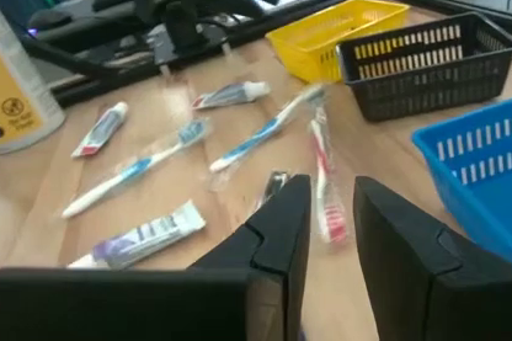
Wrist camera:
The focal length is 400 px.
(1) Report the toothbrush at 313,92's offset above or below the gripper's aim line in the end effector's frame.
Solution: 3 in down
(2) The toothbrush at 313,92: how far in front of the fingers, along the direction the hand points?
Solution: 13 in
